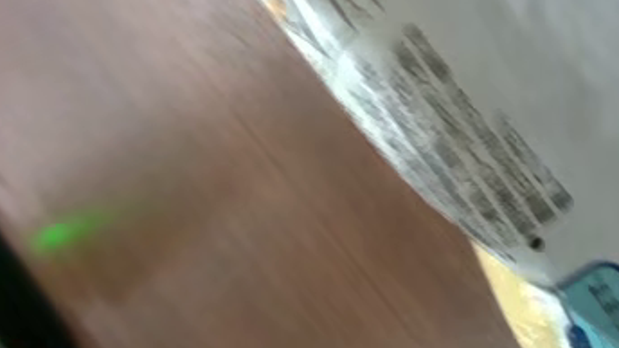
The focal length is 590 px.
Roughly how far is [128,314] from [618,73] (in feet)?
0.863

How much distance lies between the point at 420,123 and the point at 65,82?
0.180 meters

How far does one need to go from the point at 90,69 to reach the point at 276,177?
0.101m

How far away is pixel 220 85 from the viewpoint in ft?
0.621

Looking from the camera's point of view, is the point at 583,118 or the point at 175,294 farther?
the point at 175,294

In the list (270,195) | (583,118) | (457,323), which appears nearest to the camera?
(583,118)

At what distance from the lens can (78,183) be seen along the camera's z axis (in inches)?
11.36

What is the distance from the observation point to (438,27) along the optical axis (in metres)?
0.126

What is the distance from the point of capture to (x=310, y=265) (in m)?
0.188

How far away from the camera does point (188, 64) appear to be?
0.197 metres

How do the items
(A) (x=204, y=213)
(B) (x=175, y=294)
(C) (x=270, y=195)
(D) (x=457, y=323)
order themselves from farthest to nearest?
1. (B) (x=175, y=294)
2. (A) (x=204, y=213)
3. (C) (x=270, y=195)
4. (D) (x=457, y=323)

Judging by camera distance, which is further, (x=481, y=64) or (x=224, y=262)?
(x=224, y=262)

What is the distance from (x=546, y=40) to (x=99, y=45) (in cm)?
17.3

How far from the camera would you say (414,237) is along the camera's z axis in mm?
153

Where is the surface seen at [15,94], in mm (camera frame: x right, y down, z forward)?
(-138, -37, 302)

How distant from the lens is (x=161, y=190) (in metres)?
0.237

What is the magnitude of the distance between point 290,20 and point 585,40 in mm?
74

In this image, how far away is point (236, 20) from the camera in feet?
0.569

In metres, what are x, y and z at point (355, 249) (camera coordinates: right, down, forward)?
(0.014, 0.022, 0.171)

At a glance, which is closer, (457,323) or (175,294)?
(457,323)

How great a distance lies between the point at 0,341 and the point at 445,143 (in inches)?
13.35

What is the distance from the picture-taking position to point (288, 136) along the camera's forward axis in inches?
6.89

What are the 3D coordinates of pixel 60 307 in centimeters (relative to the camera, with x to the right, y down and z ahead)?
(-14.6, 8.0, 36.8)
